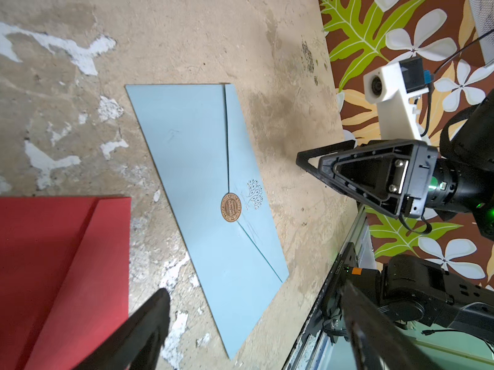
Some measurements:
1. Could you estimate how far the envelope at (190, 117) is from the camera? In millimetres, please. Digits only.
176
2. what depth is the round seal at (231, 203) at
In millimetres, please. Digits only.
204
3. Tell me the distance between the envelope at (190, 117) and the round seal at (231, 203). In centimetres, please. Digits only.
8.2
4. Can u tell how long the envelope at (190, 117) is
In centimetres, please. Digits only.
22.2
